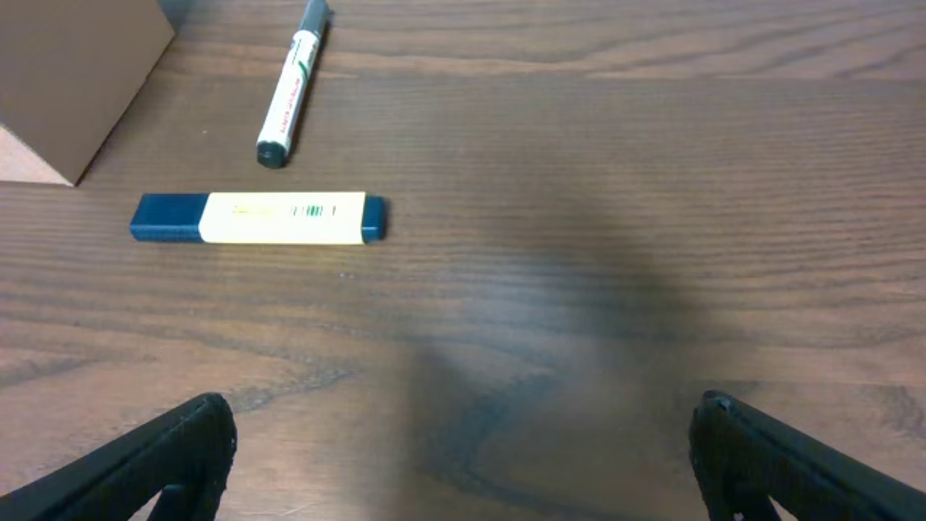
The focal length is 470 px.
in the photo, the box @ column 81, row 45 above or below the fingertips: Above.
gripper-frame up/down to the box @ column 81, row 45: 7.1 centimetres up.
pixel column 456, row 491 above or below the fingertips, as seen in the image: Below.
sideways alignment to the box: 20.1 centimetres to the left.
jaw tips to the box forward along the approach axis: 19.7 centimetres.
